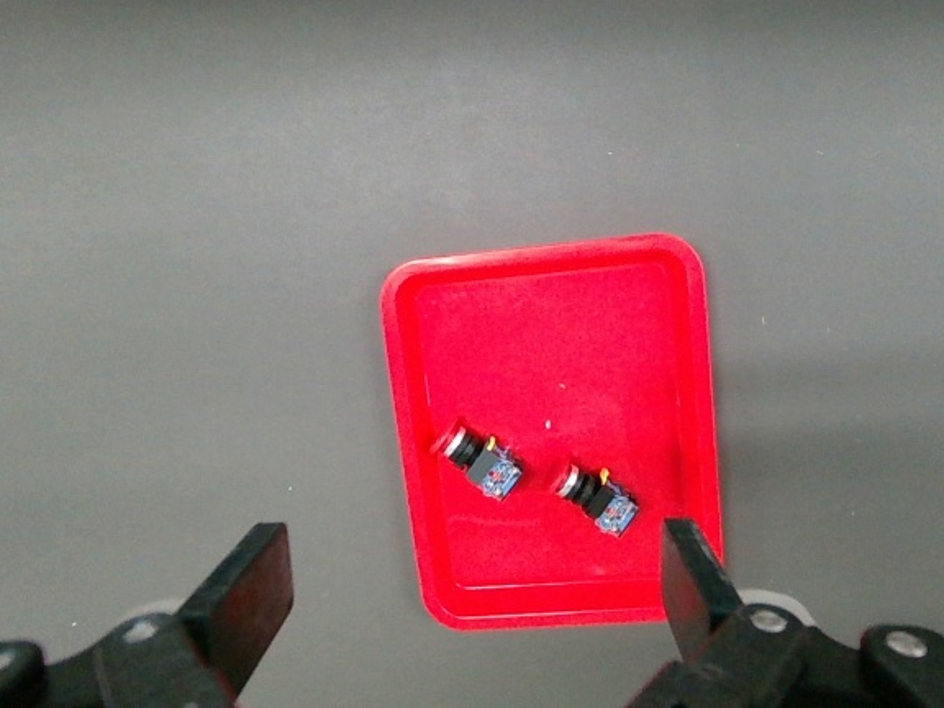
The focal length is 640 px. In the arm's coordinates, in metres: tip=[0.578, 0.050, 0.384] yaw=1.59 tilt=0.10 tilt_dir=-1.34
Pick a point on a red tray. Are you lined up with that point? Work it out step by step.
Red tray: pixel (566, 348)
Spot straight below the gripper: (550, 344)
Offset right in the picture ≈ 0.014 m
Offset up in the picture ≈ -0.003 m
Picture right, in the arm's axes = (cos(yaw), sin(yaw)) = (cos(1.59), sin(1.59)) = (-0.019, 1.000)
Picture up, in the arm's axes = (-sin(yaw), cos(yaw)) = (-1.000, -0.019)
Move = offset right × picture right + offset up × picture up = 0.014 × (-0.019, 1.000) + (-0.003) × (-1.000, -0.019) = (0.003, 0.014) m
Target = tip + move = (0.578, 0.050) + (0.003, 0.014) = (0.581, 0.064) m
Distance to move = √(0.003² + 0.014²) = 0.014 m
Lined up (within 0.02 m)? 0.014 < 0.02, so yes
